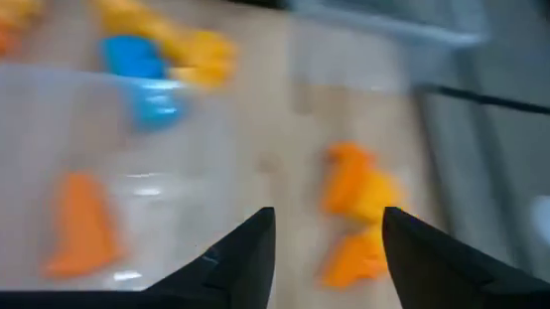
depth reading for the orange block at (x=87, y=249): 0.302m.
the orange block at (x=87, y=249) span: 0.100m.
